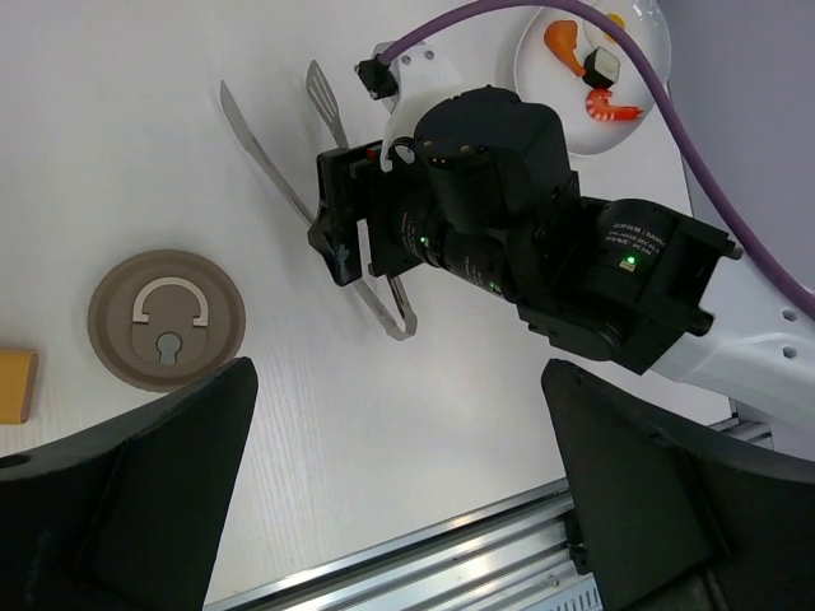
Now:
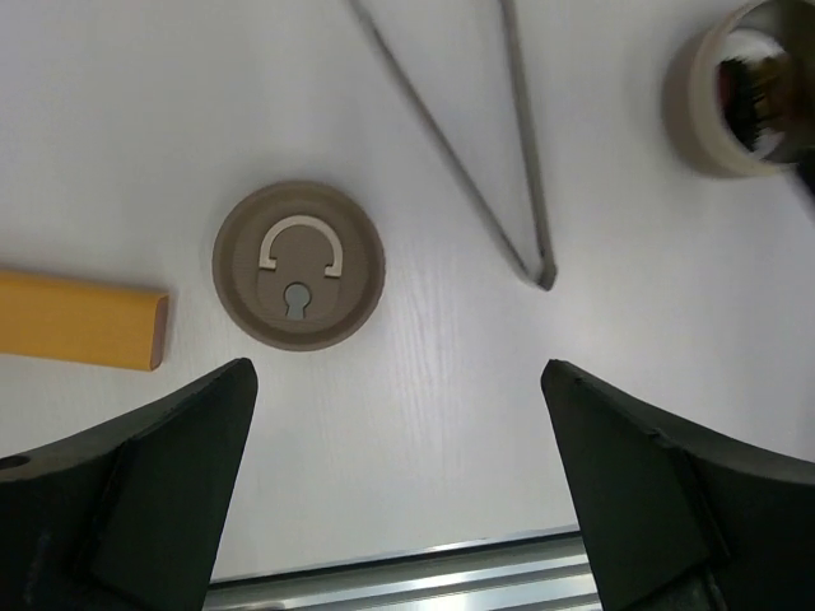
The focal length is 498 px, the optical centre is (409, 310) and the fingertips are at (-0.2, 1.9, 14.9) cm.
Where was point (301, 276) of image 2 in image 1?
[171, 327]
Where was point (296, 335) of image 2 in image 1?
[168, 379]
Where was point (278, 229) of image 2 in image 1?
[149, 289]
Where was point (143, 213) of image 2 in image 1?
[14, 281]
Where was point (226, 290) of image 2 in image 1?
[101, 344]
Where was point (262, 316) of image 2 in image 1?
[136, 365]
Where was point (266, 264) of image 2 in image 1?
[139, 318]
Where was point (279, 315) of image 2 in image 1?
[152, 361]
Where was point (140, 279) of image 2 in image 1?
[9, 342]
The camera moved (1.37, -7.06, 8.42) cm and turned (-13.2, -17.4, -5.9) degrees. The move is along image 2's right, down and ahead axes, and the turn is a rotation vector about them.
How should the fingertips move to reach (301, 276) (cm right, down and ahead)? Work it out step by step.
In image 1: (171, 327)
Lens distortion: small
Without the rotation = (171, 327) rotated by (13.2, 17.4, 5.9) degrees = (340, 198)
Parallax in y = 198 − 276 = -78 px
Pixels from centre = 198 − 310 = -112 px
Depth = (focal length × move down − pixels from centre × move ahead) ÷ parallax = (498 × (-7.06) − (-112) × 8.42) ÷ (-78) = (-3515.88 − (-943.04)) ÷ (-78) = -2572.84 ÷ (-78) = 33.0 cm
Right of the camera = (x − centre x) × depth ÷ focal length = (301 − 409) × 33.0 ÷ 498 = -7.2 cm
Down from the camera = (y − centre y) × depth ÷ focal length = (276 − 310) × 33.0 ÷ 498 = -2.3 cm
From the fingertips = (right, down, depth) − fingertips = (-7.2, -2.3, 33.0) − (-0.2, 1.9, 14.9) = (-7.0, -4.2, 18.1) cm
Between the fingers? no
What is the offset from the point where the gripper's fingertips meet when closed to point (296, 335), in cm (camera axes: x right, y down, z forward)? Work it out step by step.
In image 1: (168, 379)
Lens distortion: small
Without the rotation = (168, 379) rotated by (13.2, 17.4, 5.9) degrees = (336, 247)
Parallax in y = 247 − 335 = -88 px
Pixels from centre = 247 − 310 = -63 px
Depth = (focal length × move down − pixels from centre × move ahead) ÷ parallax = (498 × (-7.06) − (-63) × 8.42) ÷ (-88) = (-3515.88 − (-530.46)) ÷ (-88) = -2985.42 ÷ (-88) = 33.9 cm
Right of the camera = (x − centre x) × depth ÷ focal length = (296 − 409) × 33.9 ÷ 498 = -7.7 cm
Down from the camera = (y − centre y) × depth ÷ focal length = (335 − 310) × 33.9 ÷ 498 = 1.7 cm
From the fingertips = (right, down, depth) − fingertips = (-7.7, 1.7, 33.9) − (-0.2, 1.9, 14.9) = (-7.5, -0.2, 19.0) cm
Between the fingers? no
